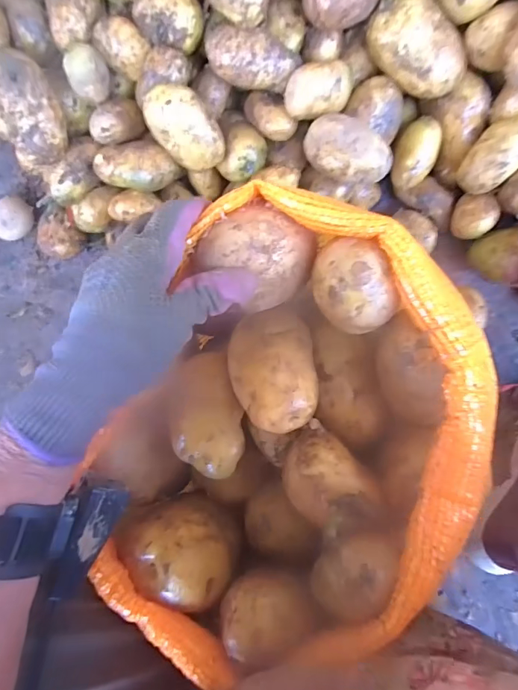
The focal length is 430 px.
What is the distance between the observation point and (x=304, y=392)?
26.8cm

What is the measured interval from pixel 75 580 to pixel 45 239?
22.19 inches

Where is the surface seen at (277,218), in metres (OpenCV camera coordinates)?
(0.011, -0.079, 0.270)

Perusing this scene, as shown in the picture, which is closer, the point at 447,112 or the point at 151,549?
the point at 151,549

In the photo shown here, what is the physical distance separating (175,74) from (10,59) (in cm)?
19.9

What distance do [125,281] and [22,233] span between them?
1.924ft

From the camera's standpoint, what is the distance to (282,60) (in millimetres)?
499

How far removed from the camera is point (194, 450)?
0.299 metres

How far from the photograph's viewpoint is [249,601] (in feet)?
0.907

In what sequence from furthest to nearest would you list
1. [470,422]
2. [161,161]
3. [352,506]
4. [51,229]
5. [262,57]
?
[51,229]
[161,161]
[262,57]
[352,506]
[470,422]

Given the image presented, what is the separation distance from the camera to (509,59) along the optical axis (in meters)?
0.488

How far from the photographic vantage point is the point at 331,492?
274mm

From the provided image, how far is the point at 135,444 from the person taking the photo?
32.2 centimetres

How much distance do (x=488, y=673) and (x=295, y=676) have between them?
10.0 cm

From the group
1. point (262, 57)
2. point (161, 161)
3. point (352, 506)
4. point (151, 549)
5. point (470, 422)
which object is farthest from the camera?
point (161, 161)

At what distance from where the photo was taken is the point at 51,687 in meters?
0.262

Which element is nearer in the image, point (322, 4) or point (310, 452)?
point (310, 452)

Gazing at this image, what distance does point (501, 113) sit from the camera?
1.723 ft

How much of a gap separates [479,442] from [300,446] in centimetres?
10.8

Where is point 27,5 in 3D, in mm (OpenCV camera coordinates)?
(-288, -422, 525)

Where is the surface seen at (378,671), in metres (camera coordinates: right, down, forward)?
(0.065, 0.179, 0.239)

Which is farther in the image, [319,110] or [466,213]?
[466,213]

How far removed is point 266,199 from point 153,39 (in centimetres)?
41.4
